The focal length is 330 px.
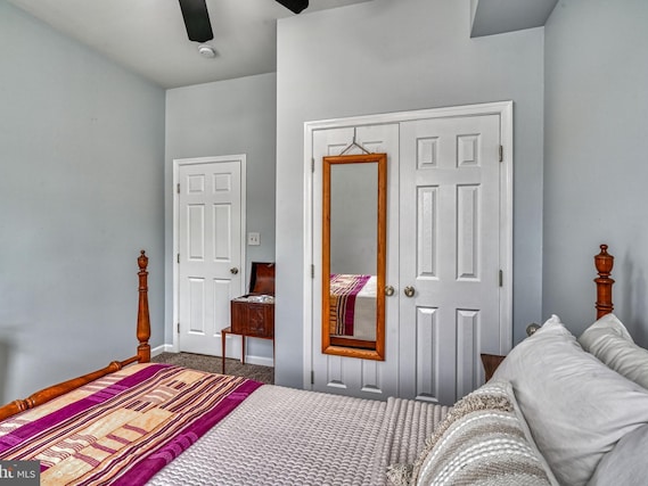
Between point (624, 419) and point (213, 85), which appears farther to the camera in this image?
point (213, 85)

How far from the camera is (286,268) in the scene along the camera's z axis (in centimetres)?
246

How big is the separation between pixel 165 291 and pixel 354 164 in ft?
8.71

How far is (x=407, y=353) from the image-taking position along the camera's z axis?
7.23ft

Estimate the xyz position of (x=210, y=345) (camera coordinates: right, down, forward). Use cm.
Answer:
(-123, 111, 352)

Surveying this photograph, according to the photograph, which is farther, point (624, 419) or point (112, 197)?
point (112, 197)

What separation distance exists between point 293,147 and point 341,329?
139 cm

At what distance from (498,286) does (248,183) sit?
8.06 feet

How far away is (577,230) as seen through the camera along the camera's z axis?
156 cm

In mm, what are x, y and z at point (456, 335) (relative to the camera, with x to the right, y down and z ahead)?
(865, 603, 2122)

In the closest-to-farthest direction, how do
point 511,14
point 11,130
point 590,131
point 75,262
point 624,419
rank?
point 624,419, point 590,131, point 511,14, point 11,130, point 75,262

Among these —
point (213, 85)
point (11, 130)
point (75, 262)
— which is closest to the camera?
point (11, 130)

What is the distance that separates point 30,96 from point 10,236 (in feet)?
3.42

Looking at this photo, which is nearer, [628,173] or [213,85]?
[628,173]

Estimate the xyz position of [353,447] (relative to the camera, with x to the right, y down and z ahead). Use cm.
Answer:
(10, 66, 104)

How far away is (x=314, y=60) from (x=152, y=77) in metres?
2.04

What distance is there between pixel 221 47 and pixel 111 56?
1068 mm

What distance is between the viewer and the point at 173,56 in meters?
2.98

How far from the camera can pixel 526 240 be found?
6.68 ft

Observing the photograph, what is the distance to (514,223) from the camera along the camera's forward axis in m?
2.05

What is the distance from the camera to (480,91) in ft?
6.81

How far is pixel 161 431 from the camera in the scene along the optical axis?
3.64 ft

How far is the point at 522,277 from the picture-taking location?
2040 mm
